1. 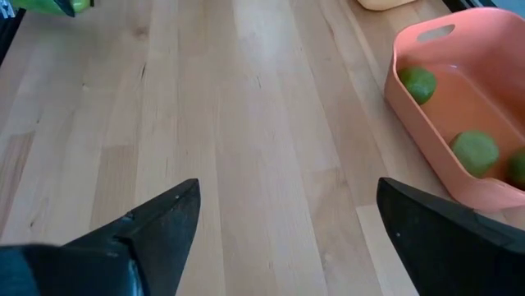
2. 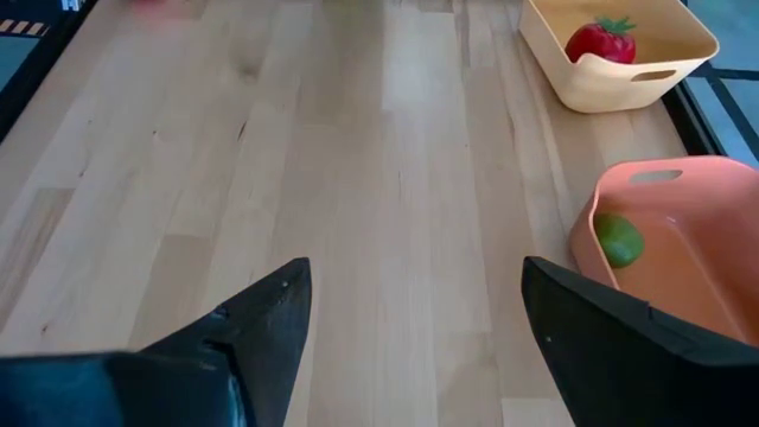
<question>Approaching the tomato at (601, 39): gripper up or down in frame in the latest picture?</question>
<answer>Up.</answer>
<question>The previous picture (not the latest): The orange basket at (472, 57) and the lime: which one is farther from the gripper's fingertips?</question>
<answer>The orange basket.</answer>
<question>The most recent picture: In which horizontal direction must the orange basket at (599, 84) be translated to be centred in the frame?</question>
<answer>Left.</answer>
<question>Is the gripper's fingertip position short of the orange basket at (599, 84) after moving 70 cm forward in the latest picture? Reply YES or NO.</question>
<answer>NO.</answer>
